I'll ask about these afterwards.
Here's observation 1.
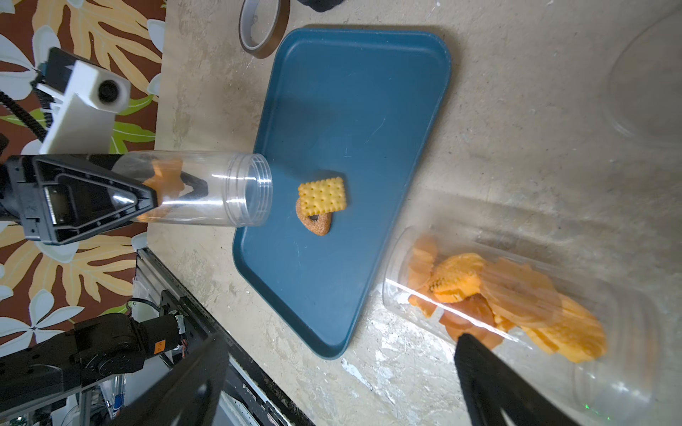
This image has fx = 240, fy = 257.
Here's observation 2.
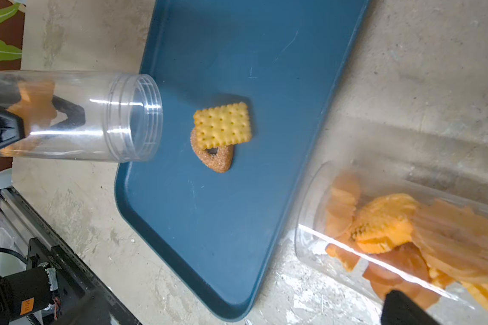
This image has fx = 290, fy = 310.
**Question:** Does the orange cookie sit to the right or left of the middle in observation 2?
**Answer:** right

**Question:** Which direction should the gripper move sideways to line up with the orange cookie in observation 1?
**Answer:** right

